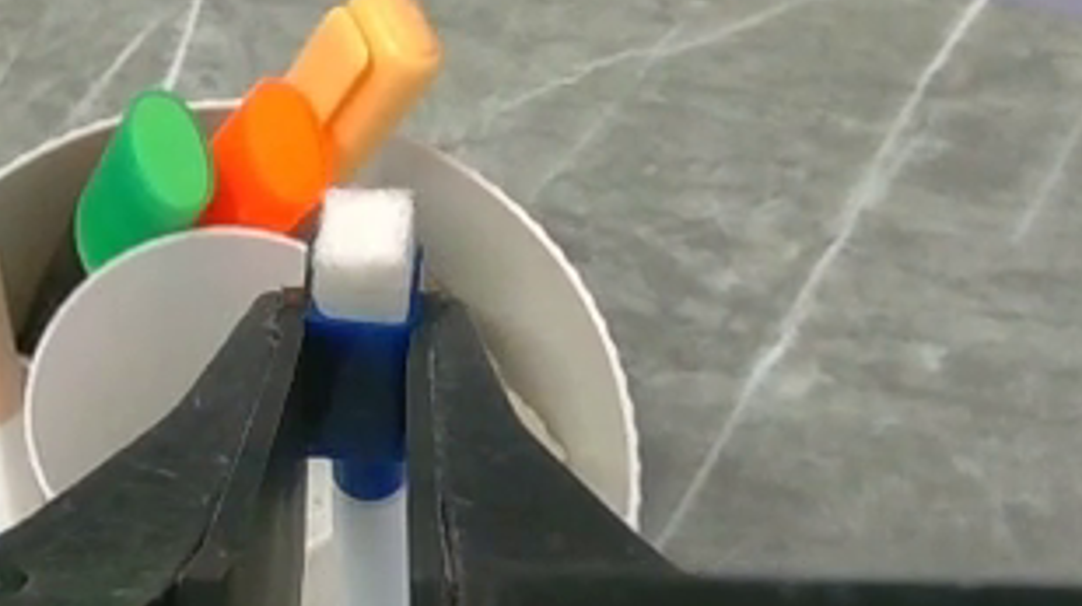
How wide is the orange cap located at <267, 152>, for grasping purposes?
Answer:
~21 millimeters
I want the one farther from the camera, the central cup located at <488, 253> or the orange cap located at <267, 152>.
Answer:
the central cup
